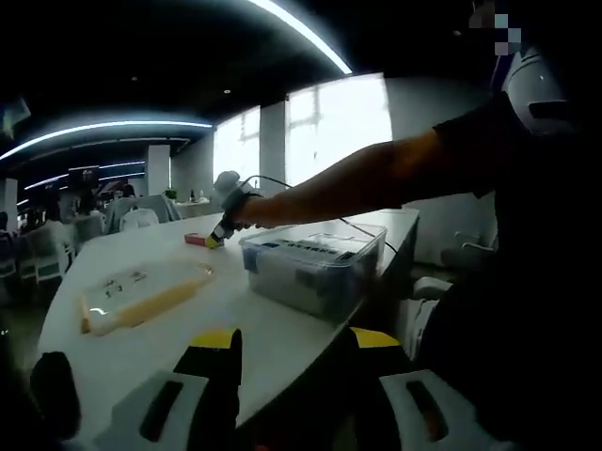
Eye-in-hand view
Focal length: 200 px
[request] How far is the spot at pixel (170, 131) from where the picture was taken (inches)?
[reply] 151.4 inches
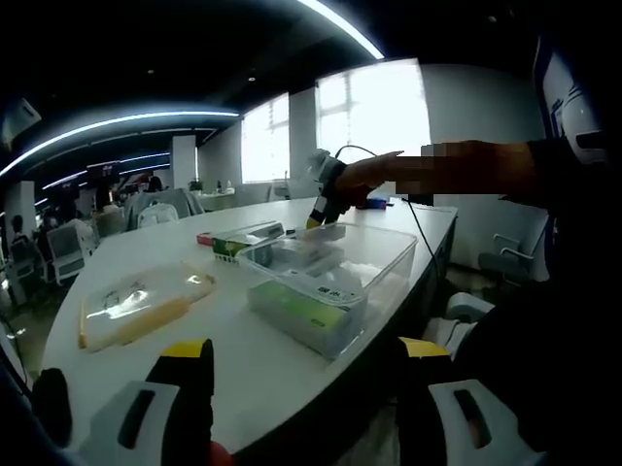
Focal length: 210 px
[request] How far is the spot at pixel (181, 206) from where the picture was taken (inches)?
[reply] 46.0 inches
